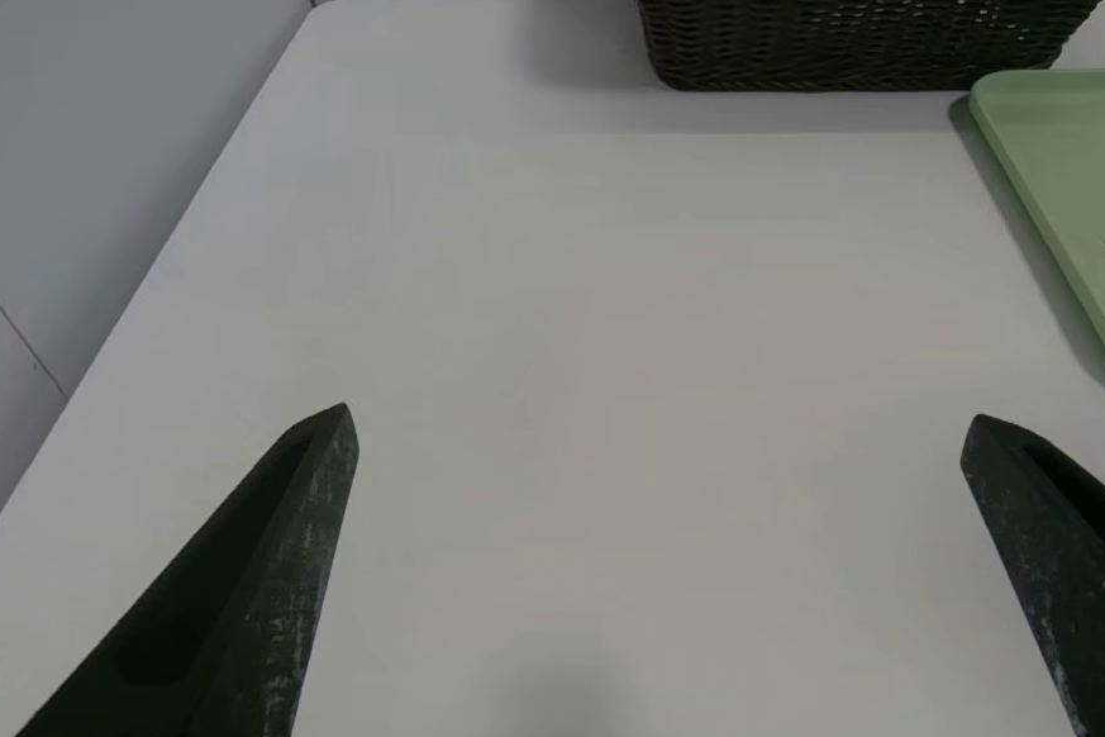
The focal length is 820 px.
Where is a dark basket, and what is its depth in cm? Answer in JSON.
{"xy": [732, 46], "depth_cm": 45.9}
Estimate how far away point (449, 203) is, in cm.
41.9
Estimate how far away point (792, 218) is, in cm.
40.3
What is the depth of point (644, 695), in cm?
24.3
